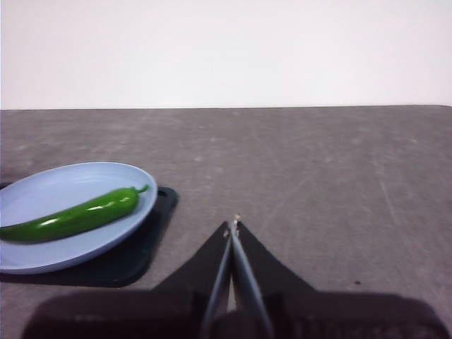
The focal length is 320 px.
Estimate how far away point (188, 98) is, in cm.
74.4
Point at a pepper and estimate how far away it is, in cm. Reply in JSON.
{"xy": [70, 217], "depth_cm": 33.4}
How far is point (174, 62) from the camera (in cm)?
70.8
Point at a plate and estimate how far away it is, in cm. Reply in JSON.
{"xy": [42, 190], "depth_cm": 41.9}
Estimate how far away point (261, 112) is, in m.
0.713
